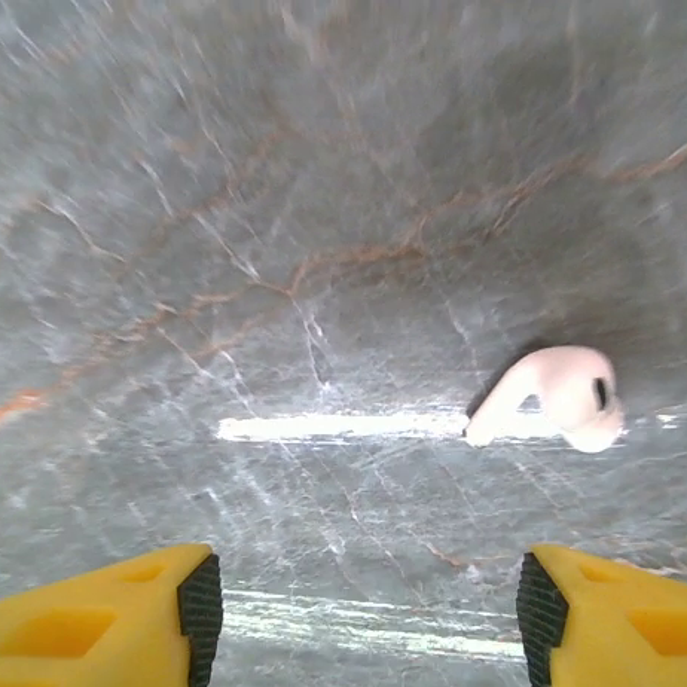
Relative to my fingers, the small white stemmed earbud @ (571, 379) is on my right.
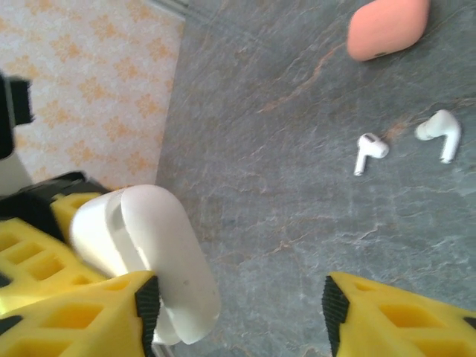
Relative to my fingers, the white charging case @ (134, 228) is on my left.
